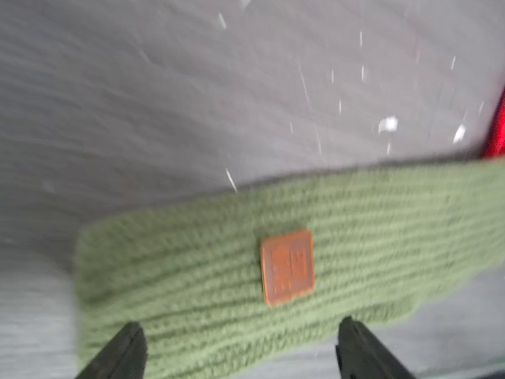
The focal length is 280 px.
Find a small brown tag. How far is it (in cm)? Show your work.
Location: (288, 273)
Opposite edges: (285, 234), (291, 299)
Size in the image = sqrt((291 - 285)^2 + (299 - 234)^2) = 65 px
Physical size ≈ 3.7 cm
Distance = focal length * physical size / size in the image = 280 * 3.7 / 65 = 15.9 cm
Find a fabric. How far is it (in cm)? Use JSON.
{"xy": [407, 227], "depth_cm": 20.0}
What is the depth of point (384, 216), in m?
0.189
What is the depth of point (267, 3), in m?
0.129
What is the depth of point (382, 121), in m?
0.172
